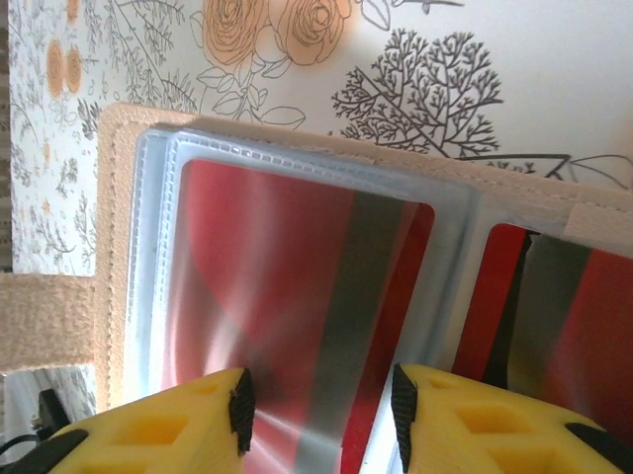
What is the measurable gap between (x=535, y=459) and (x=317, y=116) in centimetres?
9.6

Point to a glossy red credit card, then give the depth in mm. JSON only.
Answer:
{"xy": [297, 296], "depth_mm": 88}

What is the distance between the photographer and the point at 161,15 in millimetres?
170

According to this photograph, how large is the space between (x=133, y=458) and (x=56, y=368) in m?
0.367

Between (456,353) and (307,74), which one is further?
(307,74)

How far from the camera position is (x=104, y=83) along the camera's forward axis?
0.717 feet

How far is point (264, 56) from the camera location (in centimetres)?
12.8

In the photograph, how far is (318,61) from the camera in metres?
0.112

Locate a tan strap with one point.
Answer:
(45, 320)

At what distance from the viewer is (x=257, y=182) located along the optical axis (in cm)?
8.5

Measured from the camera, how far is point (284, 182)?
83mm

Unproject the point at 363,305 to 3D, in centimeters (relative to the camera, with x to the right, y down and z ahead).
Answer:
(1.0, 1.5, 8.5)

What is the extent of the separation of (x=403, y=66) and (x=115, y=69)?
0.587 ft

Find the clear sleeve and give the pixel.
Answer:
[157, 248]

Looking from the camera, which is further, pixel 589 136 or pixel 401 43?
pixel 401 43

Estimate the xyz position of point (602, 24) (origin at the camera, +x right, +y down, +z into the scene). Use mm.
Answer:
(51, -38, 68)

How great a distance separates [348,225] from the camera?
0.082 meters

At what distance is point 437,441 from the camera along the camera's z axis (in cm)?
6.3

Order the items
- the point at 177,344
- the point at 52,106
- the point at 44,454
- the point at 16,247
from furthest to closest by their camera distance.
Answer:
the point at 16,247, the point at 52,106, the point at 177,344, the point at 44,454

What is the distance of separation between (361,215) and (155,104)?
0.143m
